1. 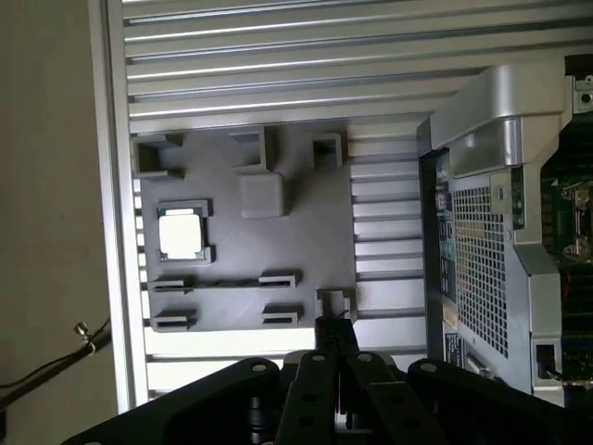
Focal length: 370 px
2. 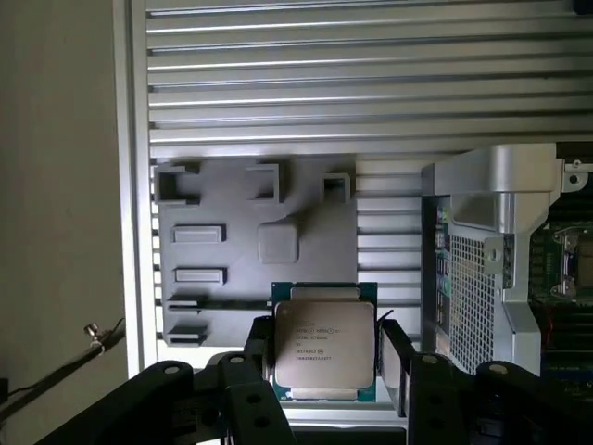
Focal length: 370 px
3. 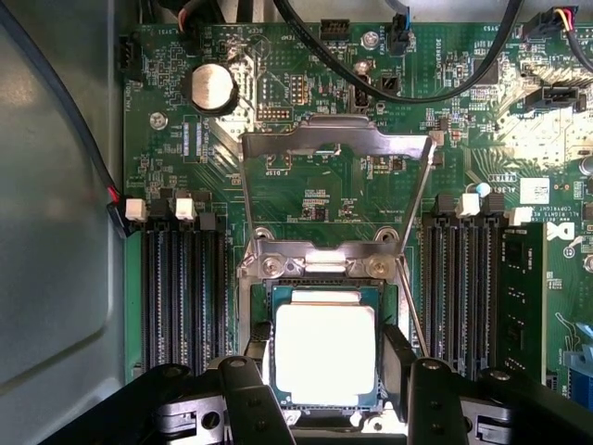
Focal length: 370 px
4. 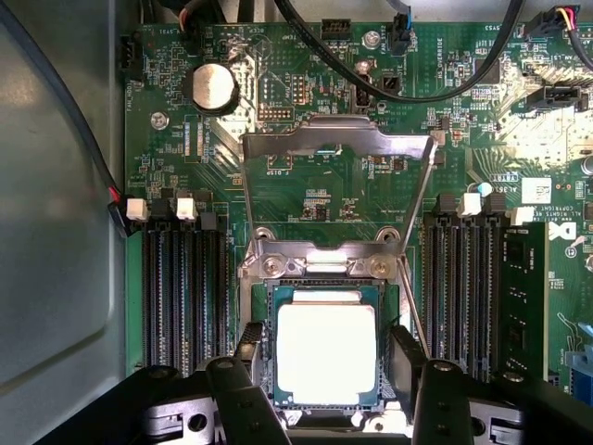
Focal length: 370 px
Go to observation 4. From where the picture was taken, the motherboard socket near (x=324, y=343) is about 16 centimetres away.
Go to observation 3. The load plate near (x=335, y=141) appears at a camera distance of 11 centimetres.
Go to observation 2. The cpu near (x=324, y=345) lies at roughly 14 centimetres from the camera.
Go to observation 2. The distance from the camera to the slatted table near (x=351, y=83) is 38 centimetres.
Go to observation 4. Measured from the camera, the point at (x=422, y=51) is 16 centimetres away.
